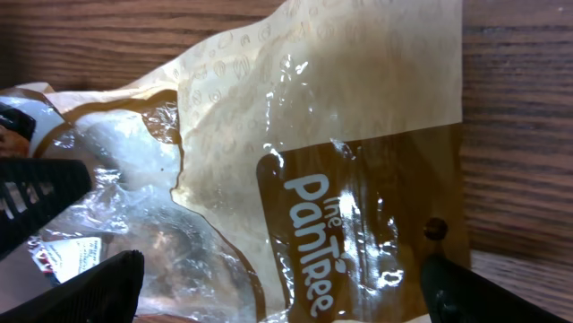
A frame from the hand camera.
From the tips of the fingers, how far is it to the beige PanTree pouch @ <315, 146>? (Unit: mm)
40mm

